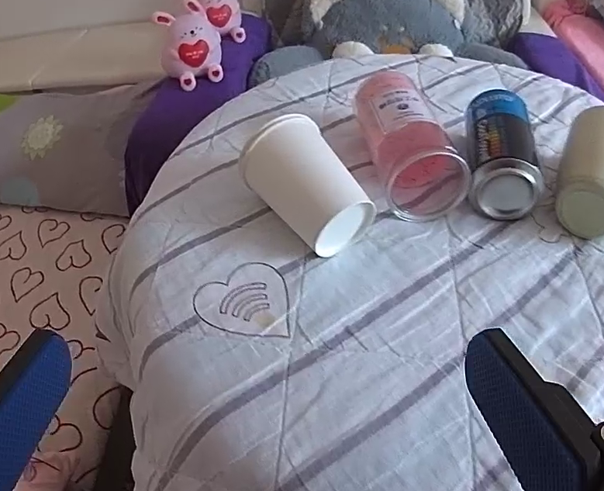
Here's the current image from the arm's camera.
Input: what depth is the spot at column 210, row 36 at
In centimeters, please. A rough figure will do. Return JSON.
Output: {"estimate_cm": 81}
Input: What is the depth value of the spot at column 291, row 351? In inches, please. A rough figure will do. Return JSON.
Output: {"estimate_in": 11}
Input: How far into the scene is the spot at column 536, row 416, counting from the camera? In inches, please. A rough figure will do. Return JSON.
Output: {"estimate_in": 3}
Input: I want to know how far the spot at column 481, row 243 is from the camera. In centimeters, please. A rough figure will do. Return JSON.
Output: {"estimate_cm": 35}
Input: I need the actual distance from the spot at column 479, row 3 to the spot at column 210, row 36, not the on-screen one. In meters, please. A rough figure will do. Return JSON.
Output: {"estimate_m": 0.67}
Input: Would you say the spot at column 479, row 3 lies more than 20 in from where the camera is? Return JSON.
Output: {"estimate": true}
